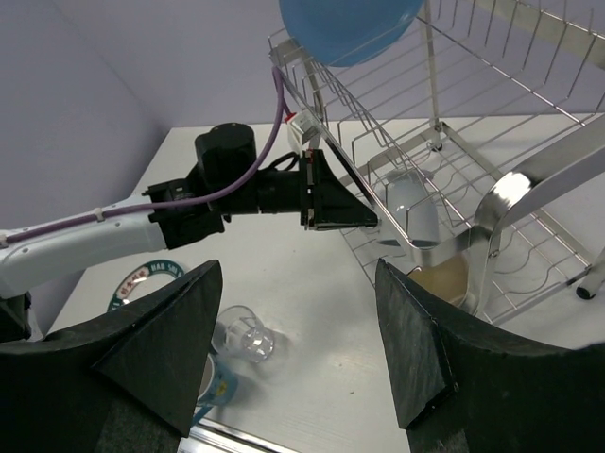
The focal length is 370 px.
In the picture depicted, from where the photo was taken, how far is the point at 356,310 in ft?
2.115

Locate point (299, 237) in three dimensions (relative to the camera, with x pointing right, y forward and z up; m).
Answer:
(-0.023, 0.767, -0.026)

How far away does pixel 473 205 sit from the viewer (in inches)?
24.90

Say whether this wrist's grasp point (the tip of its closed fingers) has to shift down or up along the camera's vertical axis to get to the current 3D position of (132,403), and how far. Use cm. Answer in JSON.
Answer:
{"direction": "down", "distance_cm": 1.9}

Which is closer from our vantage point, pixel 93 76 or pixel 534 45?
pixel 534 45

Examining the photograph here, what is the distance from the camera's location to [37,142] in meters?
0.843

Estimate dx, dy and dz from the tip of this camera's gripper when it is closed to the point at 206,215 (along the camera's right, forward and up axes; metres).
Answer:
(-0.121, 0.305, 0.030)

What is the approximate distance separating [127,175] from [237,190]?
2.460 feet

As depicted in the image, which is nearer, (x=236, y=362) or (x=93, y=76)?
(x=236, y=362)

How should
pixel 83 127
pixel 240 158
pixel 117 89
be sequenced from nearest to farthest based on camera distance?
pixel 240 158 → pixel 83 127 → pixel 117 89

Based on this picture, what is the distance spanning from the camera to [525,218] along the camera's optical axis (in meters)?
0.590

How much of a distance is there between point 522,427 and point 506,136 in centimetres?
79.9

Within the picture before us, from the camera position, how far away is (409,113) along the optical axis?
2.714 ft

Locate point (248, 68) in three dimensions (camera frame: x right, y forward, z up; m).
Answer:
(-0.145, 0.865, 0.366)

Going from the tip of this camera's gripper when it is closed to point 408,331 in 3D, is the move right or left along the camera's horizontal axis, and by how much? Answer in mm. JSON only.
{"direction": "right", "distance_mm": 31}

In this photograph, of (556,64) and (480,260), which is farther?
(556,64)

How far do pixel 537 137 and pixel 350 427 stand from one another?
2.056 ft

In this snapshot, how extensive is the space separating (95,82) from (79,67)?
0.050 m

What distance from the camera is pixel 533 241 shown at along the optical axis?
565 millimetres

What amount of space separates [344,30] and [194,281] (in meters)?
0.442

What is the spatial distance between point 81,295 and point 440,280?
0.826 meters

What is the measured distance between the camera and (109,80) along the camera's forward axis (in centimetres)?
99.5

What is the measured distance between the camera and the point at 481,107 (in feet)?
2.496

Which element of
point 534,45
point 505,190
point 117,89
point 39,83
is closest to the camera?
point 505,190

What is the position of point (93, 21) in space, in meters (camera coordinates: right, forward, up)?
(-0.516, 0.872, 0.484)

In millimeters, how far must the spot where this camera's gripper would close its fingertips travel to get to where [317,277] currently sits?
560

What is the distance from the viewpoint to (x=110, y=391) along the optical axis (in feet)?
0.225
